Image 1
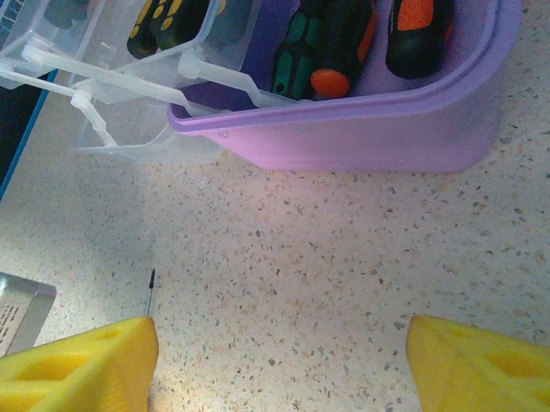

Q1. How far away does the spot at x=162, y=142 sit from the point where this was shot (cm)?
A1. 21.1

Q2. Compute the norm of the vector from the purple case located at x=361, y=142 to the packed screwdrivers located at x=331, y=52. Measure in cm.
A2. 7.5

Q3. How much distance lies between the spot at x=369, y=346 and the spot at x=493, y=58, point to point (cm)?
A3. 12.2

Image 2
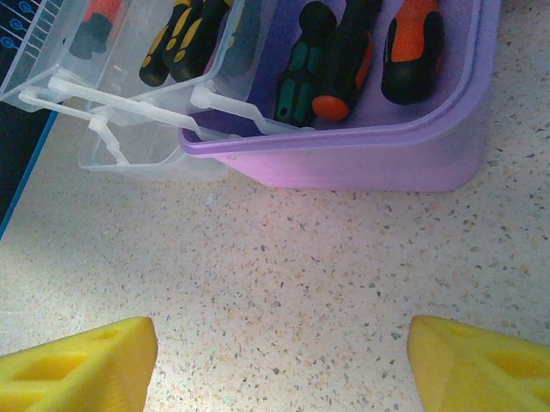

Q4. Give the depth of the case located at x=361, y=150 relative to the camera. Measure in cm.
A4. 12.6

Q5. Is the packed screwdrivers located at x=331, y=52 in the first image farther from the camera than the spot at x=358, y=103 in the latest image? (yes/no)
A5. no

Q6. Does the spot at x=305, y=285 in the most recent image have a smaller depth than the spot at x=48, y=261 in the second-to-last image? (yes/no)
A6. yes

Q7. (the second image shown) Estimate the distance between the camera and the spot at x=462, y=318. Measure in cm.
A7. 14.6

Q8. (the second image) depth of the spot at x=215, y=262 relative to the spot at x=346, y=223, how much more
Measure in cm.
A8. 5.0

